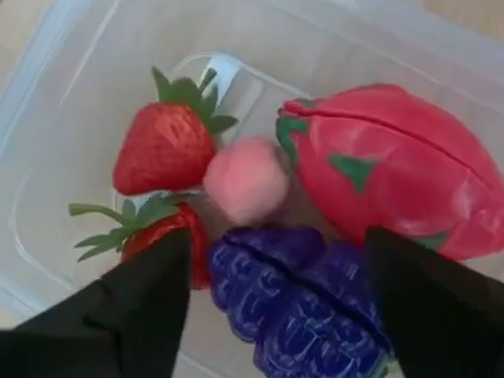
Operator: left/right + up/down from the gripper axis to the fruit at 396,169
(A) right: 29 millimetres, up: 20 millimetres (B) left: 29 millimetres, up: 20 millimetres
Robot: A
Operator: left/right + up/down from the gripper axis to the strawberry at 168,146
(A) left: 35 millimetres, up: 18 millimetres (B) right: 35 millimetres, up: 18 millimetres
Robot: A
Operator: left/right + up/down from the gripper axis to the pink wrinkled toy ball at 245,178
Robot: Left: 10 millimetres, up: 12 millimetres
